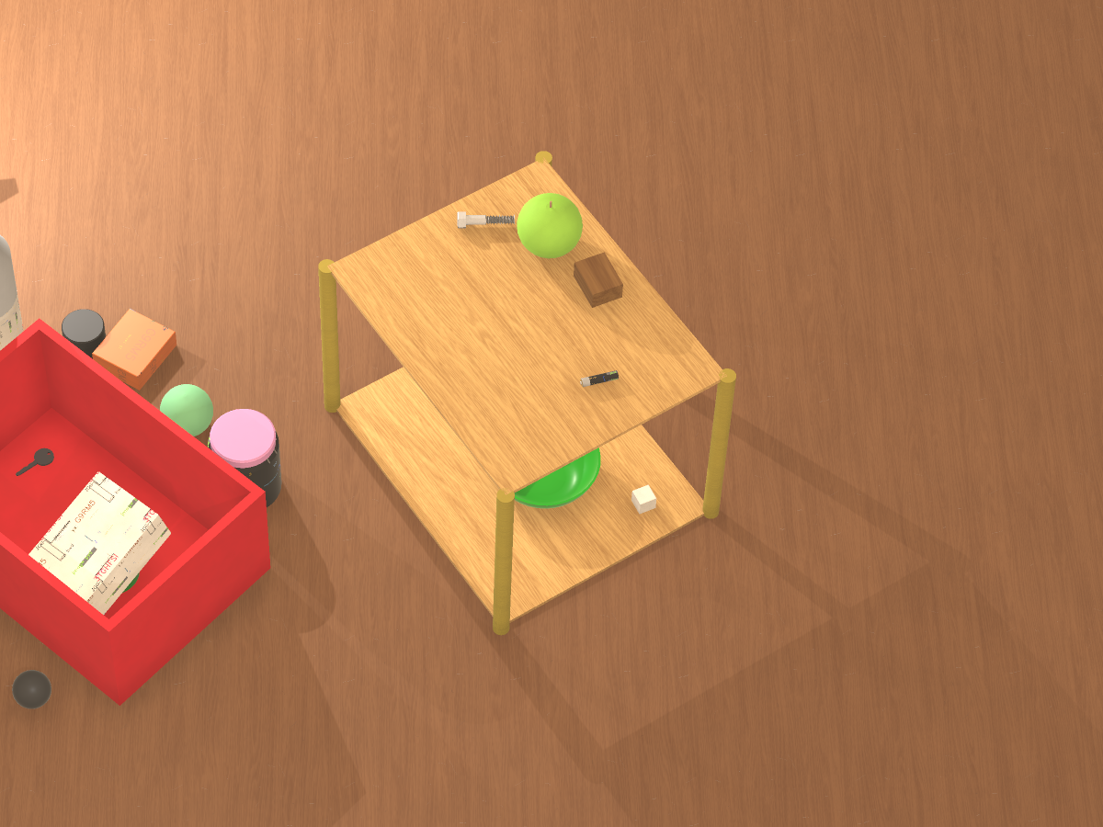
distance between the bolt at [482, 220] and the cube at [643, 499]:
0.41 m.
lens-to-box at [101, 542] distance:
4.09 m.
distance from camera to the cube at [643, 499]:
4.23 m.
est. distance the box at [101, 542] to the key at [39, 459]:
0.22 m.
the key at [39, 459] distance to camera:
4.26 m.
depth of the bolt at [482, 220]:
4.12 m.
line length the point at [671, 173] to the point at [454, 345]:
0.65 m.
measured distance the point at [230, 437] to the point at [275, 677]:
0.30 m.
